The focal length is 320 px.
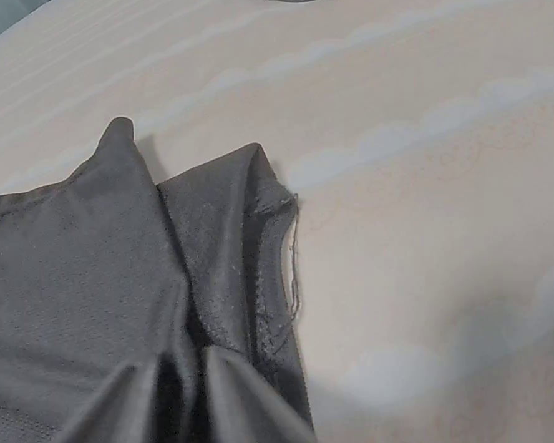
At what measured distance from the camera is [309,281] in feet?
0.341

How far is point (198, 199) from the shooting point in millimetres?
141

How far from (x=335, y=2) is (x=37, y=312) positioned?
258 mm

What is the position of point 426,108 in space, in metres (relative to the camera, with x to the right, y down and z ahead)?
(0.063, -0.044, 0.130)

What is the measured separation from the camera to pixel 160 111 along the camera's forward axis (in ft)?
0.556

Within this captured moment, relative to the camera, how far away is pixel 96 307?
0.407 ft

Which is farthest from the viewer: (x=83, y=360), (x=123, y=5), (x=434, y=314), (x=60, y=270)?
(x=123, y=5)

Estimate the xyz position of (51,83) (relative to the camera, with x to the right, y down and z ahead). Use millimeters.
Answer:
(-230, -146, 264)

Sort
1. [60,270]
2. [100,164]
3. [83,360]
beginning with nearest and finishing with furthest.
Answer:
[83,360] < [60,270] < [100,164]

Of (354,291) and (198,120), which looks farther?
(198,120)

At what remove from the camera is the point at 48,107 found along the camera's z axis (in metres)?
0.225

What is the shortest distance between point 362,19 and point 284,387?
19.1cm

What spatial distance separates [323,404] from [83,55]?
14.60 inches

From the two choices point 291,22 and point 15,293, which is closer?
point 15,293

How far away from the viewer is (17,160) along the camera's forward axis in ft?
0.621

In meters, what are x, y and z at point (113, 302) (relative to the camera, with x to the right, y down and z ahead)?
(-0.067, 0.036, 0.124)

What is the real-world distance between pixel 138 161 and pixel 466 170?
0.146 m

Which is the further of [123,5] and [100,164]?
[123,5]

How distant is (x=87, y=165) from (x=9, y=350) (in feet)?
0.380

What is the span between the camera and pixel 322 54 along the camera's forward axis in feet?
0.541

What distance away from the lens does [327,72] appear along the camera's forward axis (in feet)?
0.512

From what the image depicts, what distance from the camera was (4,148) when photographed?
8.29 inches

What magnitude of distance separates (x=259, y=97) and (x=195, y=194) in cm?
5.9
